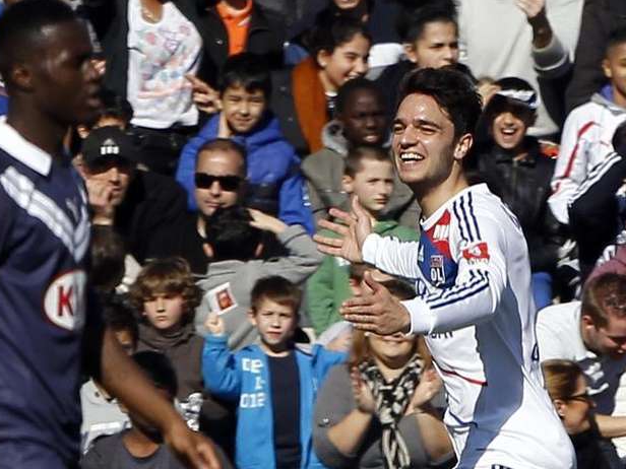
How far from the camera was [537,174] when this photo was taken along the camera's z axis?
20.1 m

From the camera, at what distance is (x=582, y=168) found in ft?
67.1

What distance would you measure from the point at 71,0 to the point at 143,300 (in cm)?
472

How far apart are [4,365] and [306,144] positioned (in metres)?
11.2

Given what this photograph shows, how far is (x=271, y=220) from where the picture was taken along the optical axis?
19.1 meters

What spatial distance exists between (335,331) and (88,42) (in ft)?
25.9

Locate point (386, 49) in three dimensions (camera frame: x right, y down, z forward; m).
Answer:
(0.46, -1.15, 22.13)

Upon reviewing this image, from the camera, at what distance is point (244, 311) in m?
17.9

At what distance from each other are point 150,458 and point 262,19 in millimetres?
7551

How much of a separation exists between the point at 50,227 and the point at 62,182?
29cm

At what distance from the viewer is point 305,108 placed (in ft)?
69.4

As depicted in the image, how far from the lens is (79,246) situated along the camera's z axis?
10.2m

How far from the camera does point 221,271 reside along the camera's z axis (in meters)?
18.3

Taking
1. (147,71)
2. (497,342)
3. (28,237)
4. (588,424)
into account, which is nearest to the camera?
(28,237)

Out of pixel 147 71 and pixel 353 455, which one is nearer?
pixel 353 455

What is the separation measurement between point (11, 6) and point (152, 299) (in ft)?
22.6

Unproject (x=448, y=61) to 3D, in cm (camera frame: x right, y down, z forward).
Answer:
(79, -101, 2083)

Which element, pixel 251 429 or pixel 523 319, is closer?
pixel 523 319

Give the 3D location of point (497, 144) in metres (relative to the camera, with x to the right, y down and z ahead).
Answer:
(1.04, -0.51, 20.15)

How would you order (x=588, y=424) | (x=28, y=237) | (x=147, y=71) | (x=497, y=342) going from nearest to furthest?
1. (x=28, y=237)
2. (x=497, y=342)
3. (x=588, y=424)
4. (x=147, y=71)

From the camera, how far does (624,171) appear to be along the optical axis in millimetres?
19497

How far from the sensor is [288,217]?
1978cm

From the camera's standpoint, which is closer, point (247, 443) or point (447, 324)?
point (447, 324)
